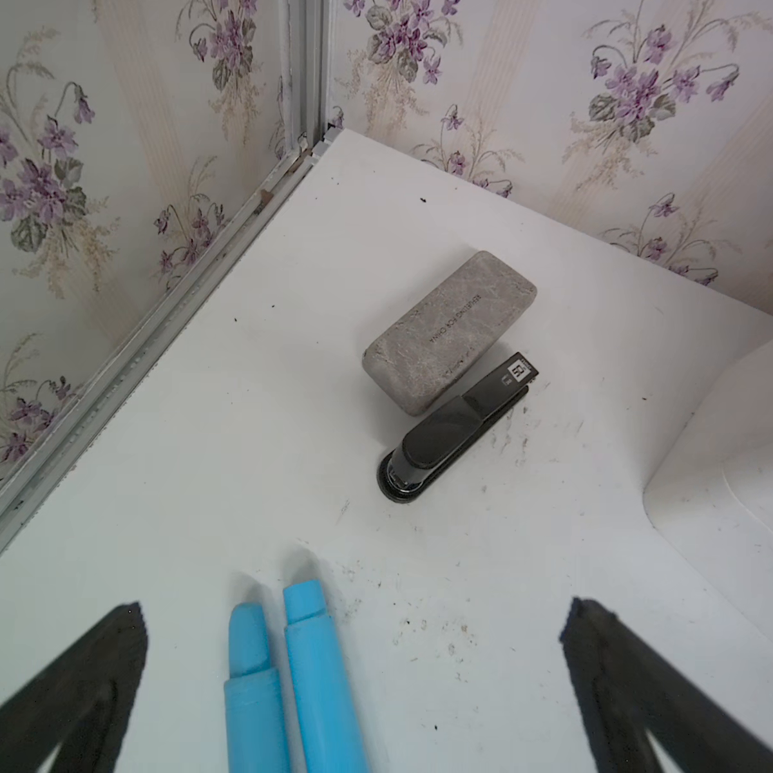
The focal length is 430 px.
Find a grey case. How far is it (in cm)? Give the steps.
Pixel: (453, 326)
Edges: (421, 300), (478, 358)
Size in pixels = √((478 - 421)² + (358 - 300)²) = 81 px
Actual size ≈ 6.5 cm
Depth = focal length · actual size / size in pixels = 430 · 6.5 / 81 = 34.5 cm
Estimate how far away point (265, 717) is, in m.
0.238
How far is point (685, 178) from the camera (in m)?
0.406
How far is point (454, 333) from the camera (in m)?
0.353
